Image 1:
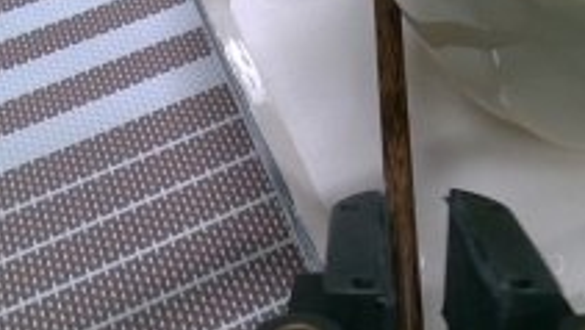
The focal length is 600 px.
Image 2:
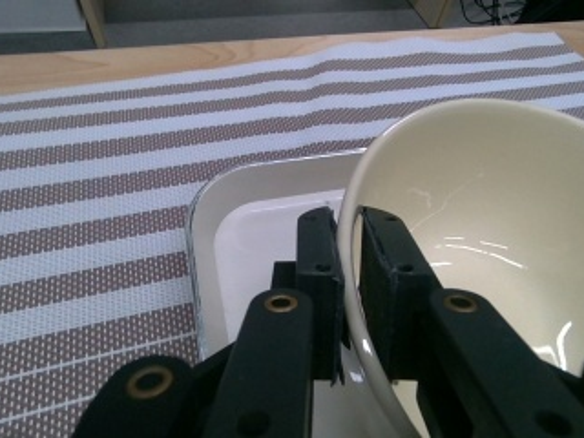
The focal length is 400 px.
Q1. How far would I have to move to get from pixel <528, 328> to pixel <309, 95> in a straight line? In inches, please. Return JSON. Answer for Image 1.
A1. {"estimate_in": 4}

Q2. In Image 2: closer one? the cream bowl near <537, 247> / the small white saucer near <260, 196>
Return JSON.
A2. {"estimate": "cream bowl"}

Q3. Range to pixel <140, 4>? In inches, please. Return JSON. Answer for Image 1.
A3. {"estimate_in": 7}

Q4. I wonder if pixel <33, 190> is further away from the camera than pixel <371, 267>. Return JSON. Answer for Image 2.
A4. {"estimate": true}

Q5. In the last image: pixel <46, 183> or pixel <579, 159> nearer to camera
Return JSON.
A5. {"estimate": "pixel <579, 159>"}

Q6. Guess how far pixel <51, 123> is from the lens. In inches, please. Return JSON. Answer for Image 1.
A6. {"estimate_in": 6}

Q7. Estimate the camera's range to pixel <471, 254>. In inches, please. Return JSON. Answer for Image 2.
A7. {"estimate_in": 6}

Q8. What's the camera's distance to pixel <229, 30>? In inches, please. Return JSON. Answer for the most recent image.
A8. {"estimate_in": 49}

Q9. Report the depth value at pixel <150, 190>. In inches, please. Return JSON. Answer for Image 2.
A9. {"estimate_in": 7}

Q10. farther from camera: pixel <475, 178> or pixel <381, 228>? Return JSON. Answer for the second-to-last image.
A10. {"estimate": "pixel <475, 178>"}

